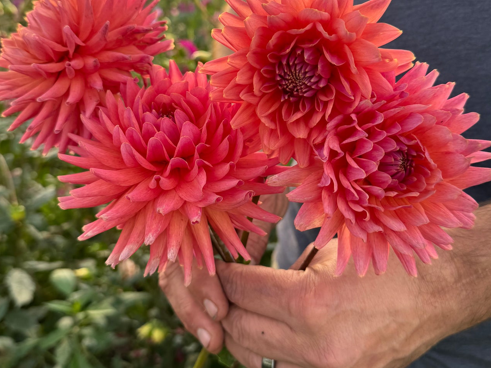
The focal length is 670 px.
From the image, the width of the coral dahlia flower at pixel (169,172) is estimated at 11.0 cm.
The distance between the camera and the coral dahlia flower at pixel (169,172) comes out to 34.9 cm.
